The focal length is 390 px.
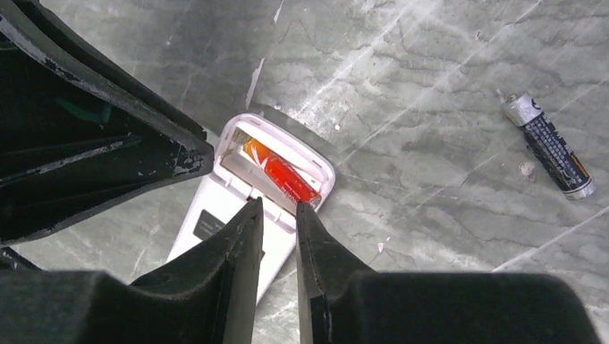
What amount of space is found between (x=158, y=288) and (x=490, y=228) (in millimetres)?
137

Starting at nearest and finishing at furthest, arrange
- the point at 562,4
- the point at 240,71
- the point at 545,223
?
the point at 562,4 → the point at 545,223 → the point at 240,71

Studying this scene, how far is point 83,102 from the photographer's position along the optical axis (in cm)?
12.2

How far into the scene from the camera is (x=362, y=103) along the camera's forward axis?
161 mm

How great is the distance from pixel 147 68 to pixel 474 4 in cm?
15.2

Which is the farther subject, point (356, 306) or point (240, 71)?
point (240, 71)

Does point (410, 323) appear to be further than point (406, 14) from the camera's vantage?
No

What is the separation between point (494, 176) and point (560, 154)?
24 millimetres

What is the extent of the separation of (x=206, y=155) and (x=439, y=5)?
106 mm

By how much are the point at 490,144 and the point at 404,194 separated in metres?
0.039

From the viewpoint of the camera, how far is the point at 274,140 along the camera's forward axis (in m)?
0.166

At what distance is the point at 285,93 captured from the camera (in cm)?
17.2

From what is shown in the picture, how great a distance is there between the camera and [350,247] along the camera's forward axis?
186mm

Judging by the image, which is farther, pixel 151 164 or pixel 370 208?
pixel 370 208

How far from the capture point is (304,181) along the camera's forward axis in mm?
166

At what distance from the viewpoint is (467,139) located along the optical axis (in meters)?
0.152

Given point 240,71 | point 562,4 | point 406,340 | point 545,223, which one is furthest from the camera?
point 240,71

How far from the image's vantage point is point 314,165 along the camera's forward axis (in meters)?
0.164

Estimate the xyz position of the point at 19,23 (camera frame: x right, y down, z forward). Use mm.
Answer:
(-75, -39, 97)

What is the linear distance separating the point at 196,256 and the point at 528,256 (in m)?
0.135

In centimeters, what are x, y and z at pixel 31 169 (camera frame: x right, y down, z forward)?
(-8.6, -0.1, 11.8)

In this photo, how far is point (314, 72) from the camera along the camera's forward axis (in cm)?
16.4

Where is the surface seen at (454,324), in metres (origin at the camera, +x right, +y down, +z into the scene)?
(0.012, 0.012, 0.031)
